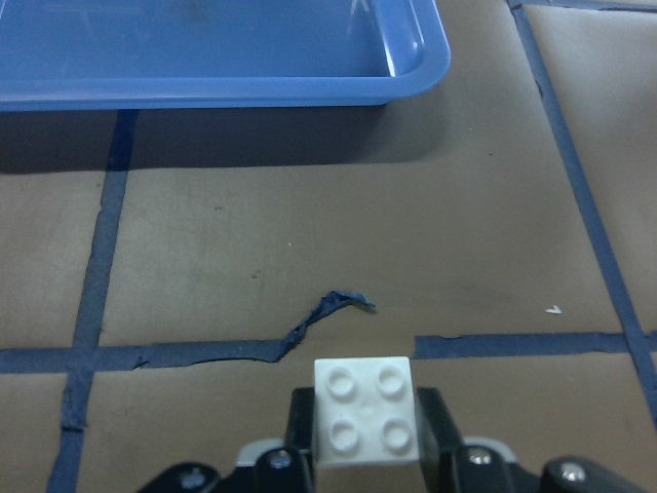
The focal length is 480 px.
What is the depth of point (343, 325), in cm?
20.8
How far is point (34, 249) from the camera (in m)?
0.209
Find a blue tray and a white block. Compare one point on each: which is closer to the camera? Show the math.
Blue tray: at (72, 53), depth ~ 26.3 cm
White block: at (363, 394), depth ~ 15.4 cm
Depths: 15.4 < 26.3
Answer: white block
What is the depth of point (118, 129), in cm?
24.2
